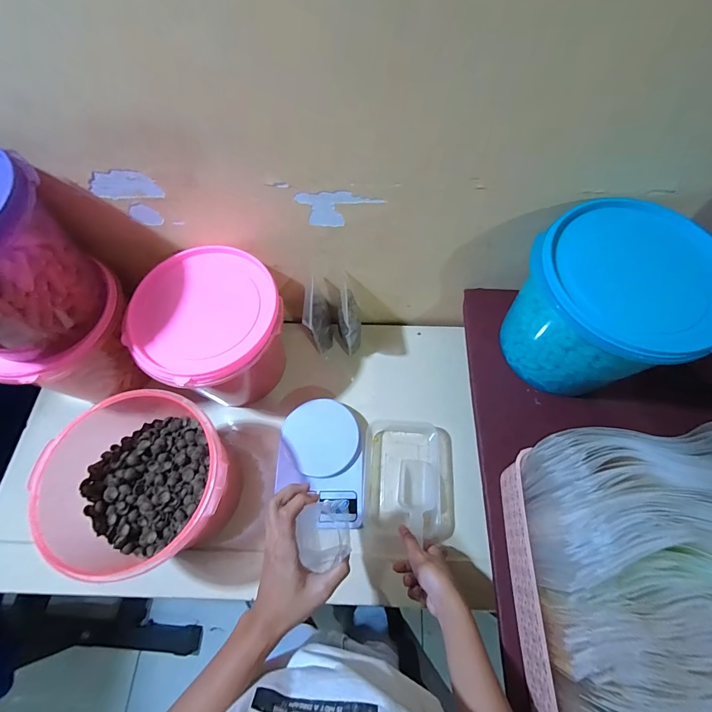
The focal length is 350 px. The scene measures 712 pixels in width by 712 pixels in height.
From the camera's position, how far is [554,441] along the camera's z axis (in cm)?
36.2

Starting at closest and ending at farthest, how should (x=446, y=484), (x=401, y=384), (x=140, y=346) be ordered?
(x=140, y=346), (x=446, y=484), (x=401, y=384)

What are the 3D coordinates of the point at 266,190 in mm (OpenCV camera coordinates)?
(-116, -216, 462)

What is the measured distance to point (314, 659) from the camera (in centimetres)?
32.8

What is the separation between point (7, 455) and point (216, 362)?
17.81 inches

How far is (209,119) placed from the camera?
37.5 cm

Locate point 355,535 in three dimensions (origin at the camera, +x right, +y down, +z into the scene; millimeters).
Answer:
(0, 279, 551)

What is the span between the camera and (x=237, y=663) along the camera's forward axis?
0.30 m

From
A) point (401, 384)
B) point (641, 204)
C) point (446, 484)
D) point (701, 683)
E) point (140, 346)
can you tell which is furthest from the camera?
point (401, 384)

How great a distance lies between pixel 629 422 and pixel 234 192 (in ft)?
2.02

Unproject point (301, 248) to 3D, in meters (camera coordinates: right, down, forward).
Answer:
(-0.084, -0.168, 0.551)

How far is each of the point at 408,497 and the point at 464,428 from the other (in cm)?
15.1

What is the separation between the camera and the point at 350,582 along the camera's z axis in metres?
0.52

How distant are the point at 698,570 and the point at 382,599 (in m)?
0.37

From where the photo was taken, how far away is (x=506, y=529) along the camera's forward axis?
44.6 cm

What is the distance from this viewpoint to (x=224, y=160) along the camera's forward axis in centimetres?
41.6

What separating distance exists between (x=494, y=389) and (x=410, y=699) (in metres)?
0.37

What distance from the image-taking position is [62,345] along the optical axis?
498 millimetres

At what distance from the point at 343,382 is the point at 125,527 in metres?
0.40

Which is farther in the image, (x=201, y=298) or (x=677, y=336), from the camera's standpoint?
(x=201, y=298)

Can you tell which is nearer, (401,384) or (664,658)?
(664,658)

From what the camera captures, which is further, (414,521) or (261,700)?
(414,521)

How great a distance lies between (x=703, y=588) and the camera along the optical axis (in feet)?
1.10
